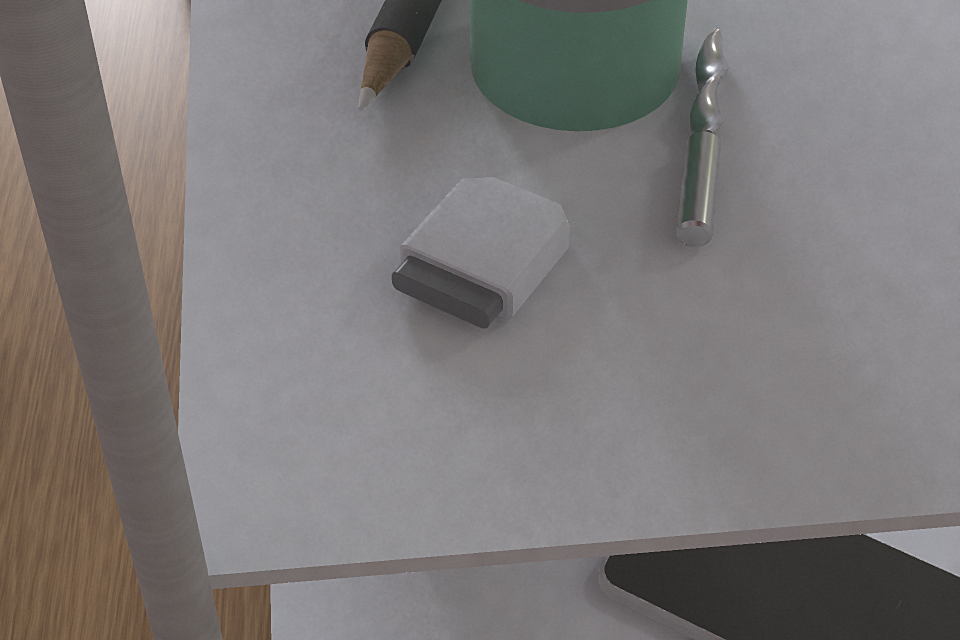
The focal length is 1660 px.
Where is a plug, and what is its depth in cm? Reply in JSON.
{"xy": [482, 250], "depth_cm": 41.0}
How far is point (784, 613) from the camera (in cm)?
62.5
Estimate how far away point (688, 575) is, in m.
0.637
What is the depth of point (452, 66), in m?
0.476
